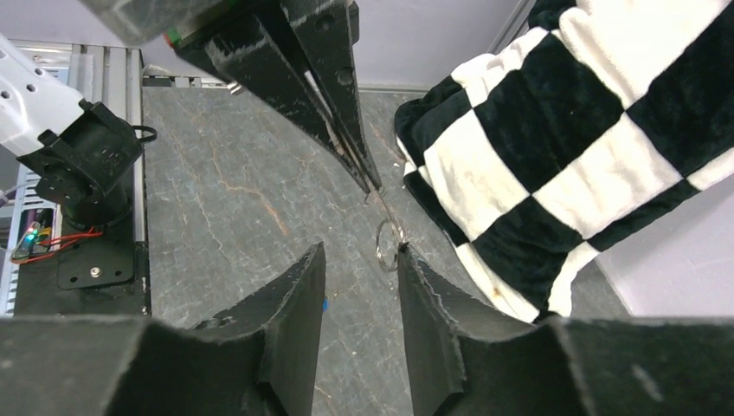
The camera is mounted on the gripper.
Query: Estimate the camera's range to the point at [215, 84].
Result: Approx. 64.5 centimeters
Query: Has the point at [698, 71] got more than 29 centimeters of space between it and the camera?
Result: Yes
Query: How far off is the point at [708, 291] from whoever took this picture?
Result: Approx. 55.6 centimeters
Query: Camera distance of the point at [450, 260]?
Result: Approx. 57.0 centimeters
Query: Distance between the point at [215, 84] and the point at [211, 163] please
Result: Approx. 19.0 centimeters
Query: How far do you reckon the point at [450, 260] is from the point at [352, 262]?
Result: Approx. 15.6 centimeters
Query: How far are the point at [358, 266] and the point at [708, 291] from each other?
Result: Approx. 52.7 centimeters
